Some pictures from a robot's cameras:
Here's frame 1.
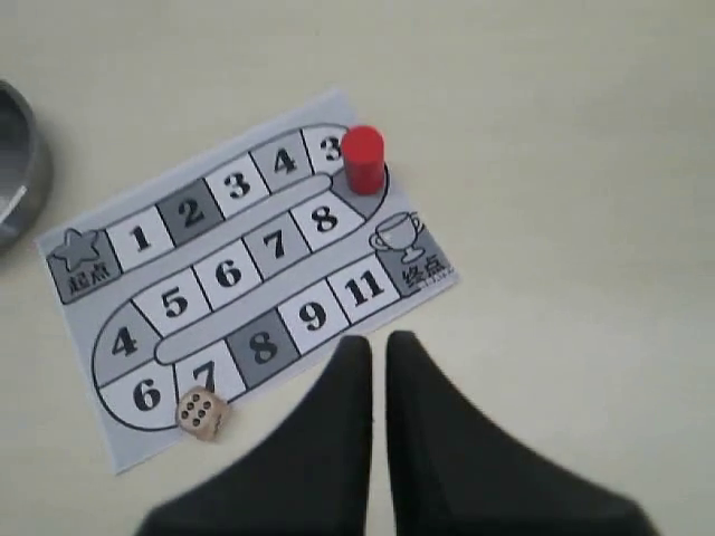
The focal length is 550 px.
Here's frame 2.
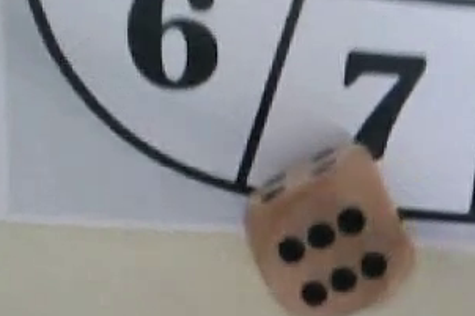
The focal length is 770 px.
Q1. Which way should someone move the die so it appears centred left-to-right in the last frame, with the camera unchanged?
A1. Left.

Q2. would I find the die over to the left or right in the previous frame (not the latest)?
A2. Left.

